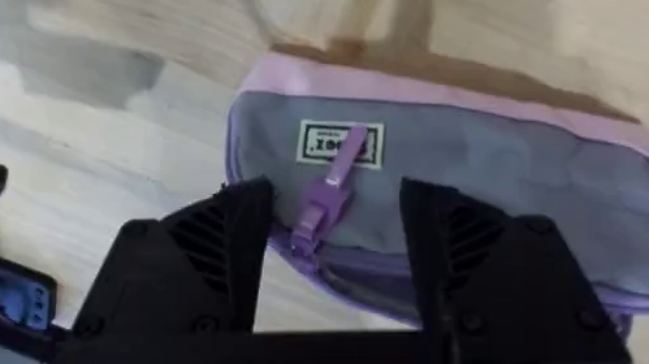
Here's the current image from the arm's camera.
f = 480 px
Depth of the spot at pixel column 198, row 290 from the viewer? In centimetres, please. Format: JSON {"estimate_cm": 12.7}
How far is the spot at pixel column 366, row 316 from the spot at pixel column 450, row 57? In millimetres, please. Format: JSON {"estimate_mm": 217}
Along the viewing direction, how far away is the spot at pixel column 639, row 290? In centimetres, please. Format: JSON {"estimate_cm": 20.2}
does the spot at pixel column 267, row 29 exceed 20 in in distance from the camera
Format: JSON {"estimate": false}
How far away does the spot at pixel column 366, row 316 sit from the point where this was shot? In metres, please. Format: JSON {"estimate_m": 0.374}
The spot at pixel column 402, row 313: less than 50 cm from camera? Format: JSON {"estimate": true}
